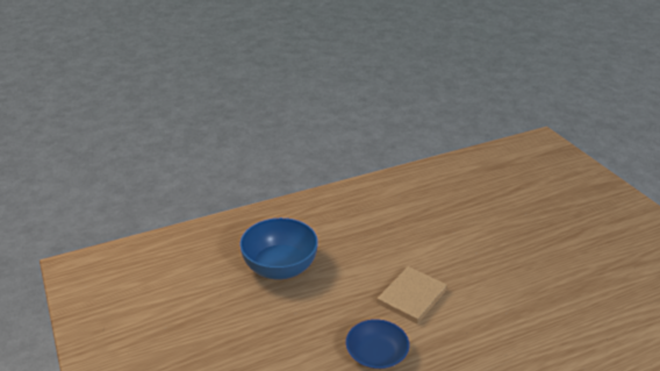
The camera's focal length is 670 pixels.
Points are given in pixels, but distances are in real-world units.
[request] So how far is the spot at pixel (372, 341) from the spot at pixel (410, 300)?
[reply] about 9.3 centimetres
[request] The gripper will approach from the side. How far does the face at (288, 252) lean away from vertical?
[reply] about 89 deg
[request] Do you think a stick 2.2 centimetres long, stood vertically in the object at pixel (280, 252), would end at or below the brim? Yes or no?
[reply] yes
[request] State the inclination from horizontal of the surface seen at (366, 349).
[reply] about 1 deg
